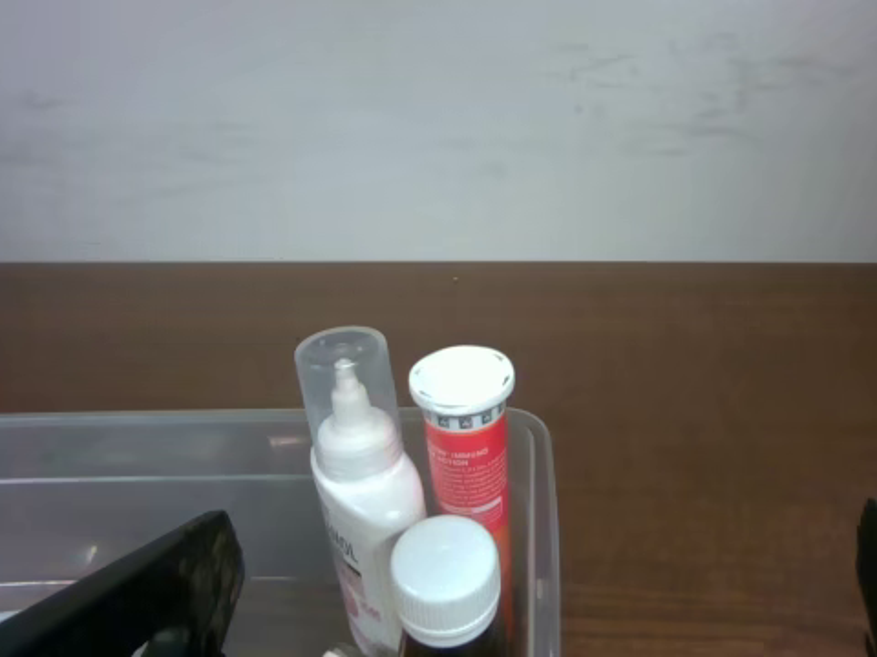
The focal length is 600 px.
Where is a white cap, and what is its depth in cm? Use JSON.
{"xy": [446, 572], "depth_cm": 15.9}
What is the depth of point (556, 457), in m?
0.365
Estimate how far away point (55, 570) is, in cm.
29.1
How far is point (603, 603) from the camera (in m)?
0.276
